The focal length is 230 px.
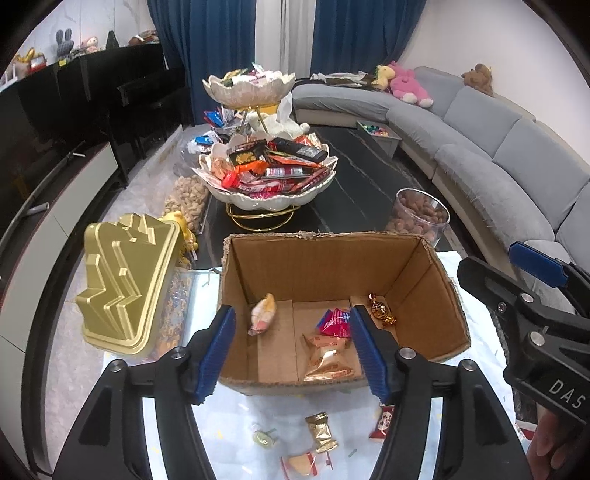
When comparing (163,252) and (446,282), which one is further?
(163,252)

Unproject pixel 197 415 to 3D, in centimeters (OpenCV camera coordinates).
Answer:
(-12.9, 22.0, 22.7)

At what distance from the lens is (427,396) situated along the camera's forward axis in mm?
53

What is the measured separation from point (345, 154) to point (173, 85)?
1980 mm

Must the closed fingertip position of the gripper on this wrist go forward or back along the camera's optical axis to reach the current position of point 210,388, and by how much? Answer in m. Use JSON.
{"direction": "back", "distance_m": 0.059}

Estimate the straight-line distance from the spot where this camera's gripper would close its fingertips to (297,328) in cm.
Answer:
19.8

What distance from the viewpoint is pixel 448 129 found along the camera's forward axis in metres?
1.179

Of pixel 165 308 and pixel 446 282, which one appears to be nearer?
pixel 446 282

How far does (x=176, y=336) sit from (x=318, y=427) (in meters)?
0.229

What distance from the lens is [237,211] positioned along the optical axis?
0.456 m

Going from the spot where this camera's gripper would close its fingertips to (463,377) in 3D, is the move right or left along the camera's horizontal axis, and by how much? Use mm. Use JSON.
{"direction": "right", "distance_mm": 64}

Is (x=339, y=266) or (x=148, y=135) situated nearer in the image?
(x=339, y=266)

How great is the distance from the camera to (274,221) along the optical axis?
47.1 centimetres

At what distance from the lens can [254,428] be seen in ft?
0.735

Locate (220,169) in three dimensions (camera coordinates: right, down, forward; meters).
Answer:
(-0.135, -0.154, 0.393)

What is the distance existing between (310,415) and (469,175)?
1.111 meters

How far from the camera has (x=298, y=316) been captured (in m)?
0.326

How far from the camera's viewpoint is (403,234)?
0.243 m

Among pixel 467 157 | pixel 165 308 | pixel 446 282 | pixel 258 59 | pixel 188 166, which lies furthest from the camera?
pixel 258 59

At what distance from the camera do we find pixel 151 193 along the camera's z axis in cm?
35.3

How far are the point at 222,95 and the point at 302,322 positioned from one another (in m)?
0.420

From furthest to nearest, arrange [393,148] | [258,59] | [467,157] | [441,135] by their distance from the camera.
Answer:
[258,59]
[393,148]
[441,135]
[467,157]

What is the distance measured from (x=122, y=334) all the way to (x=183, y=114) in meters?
2.379

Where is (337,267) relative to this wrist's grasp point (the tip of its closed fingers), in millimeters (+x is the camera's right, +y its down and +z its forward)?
(56, -15, 146)

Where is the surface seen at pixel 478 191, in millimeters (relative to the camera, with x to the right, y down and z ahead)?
(815, -260, 724)

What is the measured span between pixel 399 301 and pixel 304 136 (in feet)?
1.330

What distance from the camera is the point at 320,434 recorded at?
0.214 meters
